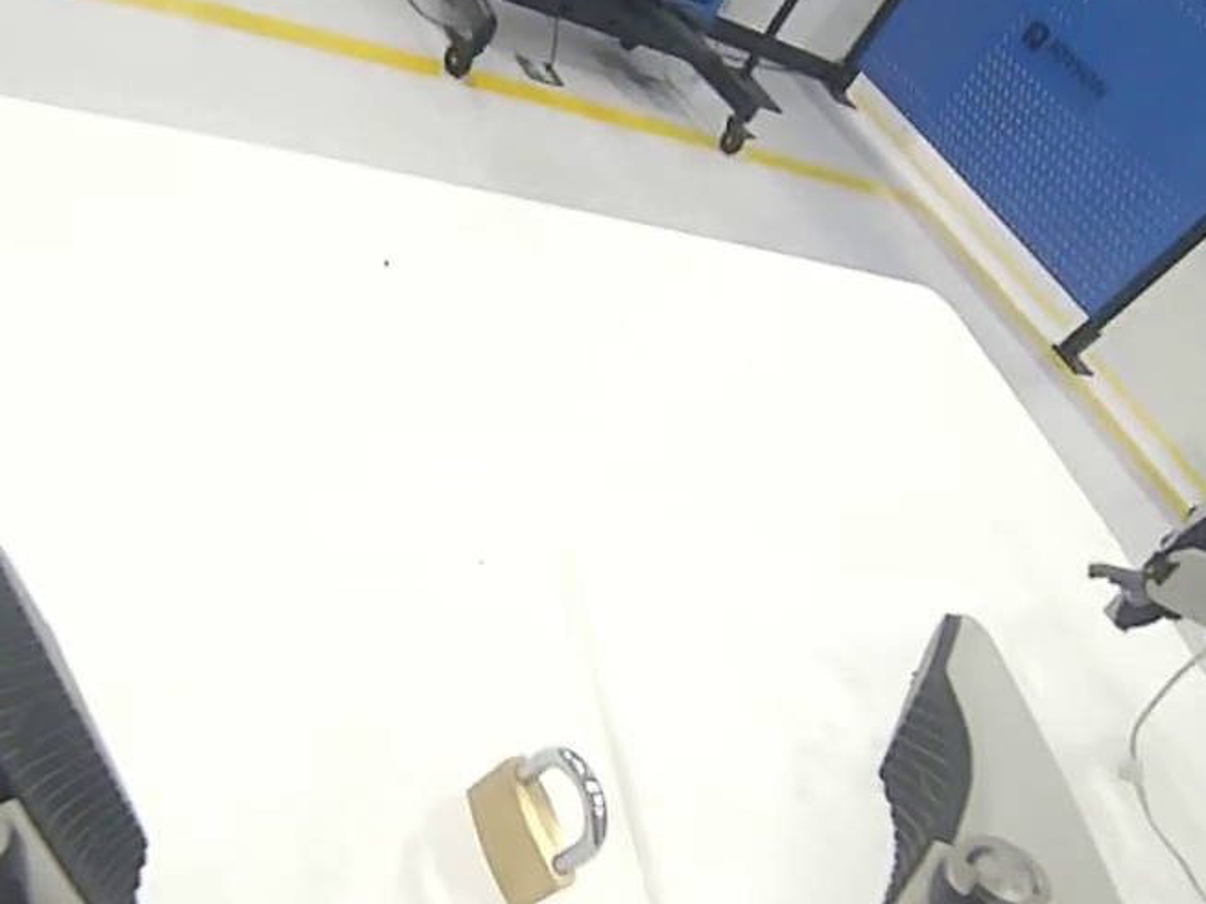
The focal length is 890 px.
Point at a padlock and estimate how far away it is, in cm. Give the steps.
Location: (532, 834)
Edge pixels: (509, 757), (572, 882)
Apparent span = √((572 - 509)² + (882 - 757)²) = 140 px
True span ≈ 4.4 cm
Distance from the camera = focal length × true span / apparent span = 890 × 4.4 / 140 = 28.0 cm
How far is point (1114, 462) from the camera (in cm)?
272.1
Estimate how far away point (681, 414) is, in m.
0.494
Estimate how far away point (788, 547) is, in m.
0.475
